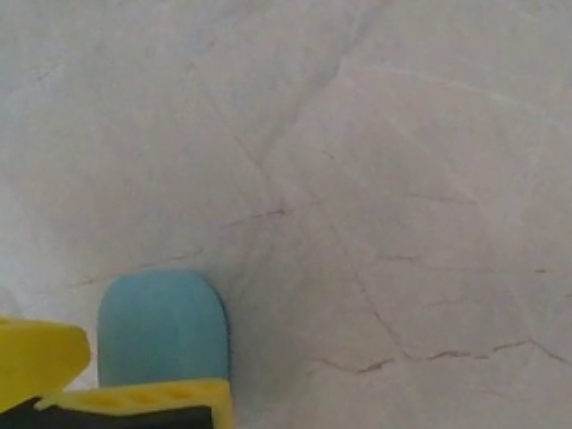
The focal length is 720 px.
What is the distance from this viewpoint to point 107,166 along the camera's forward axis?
267mm

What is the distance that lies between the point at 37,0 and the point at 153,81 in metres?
0.072

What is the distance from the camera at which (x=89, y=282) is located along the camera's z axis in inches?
10.93

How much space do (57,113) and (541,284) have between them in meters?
0.194

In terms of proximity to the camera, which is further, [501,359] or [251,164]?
[251,164]

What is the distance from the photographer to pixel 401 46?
7.53 inches

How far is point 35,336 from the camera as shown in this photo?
0.230 meters

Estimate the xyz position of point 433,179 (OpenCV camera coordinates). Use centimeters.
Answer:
(3.8, -0.9, 18.6)

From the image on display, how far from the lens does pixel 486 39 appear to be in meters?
0.177

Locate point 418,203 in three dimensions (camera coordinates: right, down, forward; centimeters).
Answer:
(3.5, -0.3, 18.9)

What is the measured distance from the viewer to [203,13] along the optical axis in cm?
23.5

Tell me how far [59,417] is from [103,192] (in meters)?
0.129

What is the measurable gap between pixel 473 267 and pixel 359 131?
0.049m

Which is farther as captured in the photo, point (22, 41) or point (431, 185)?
point (22, 41)

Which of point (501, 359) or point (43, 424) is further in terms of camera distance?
point (501, 359)

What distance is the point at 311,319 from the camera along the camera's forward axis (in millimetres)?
212

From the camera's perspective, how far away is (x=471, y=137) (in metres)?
0.180

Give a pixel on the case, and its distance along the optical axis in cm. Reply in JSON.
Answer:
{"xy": [162, 324], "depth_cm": 22.4}
